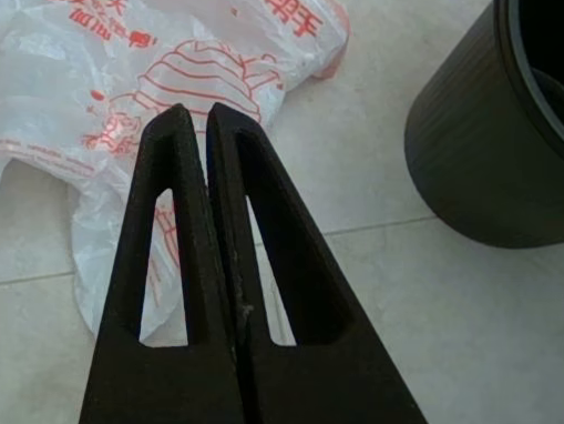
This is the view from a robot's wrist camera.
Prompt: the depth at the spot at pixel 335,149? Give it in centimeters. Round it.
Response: approx. 74 centimeters

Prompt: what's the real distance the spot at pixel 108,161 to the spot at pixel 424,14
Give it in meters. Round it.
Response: approx. 0.38 meters

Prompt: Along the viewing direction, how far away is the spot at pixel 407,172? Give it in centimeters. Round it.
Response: approx. 75 centimeters

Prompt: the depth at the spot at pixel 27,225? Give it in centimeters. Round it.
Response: approx. 67 centimeters

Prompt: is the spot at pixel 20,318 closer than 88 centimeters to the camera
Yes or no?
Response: yes

